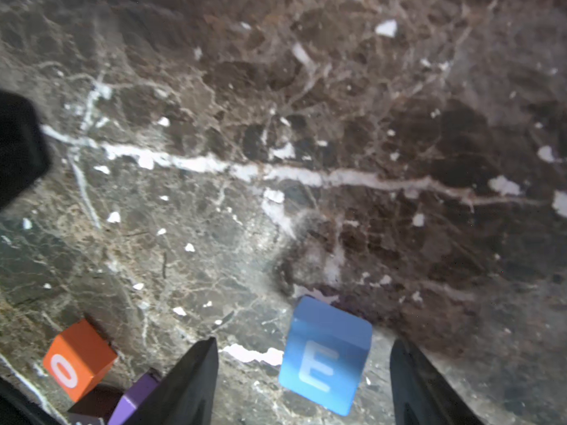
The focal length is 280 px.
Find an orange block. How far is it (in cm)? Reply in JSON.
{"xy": [79, 359], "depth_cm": 14.7}
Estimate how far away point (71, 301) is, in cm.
16.2
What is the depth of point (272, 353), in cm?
12.5
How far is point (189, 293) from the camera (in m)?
0.133
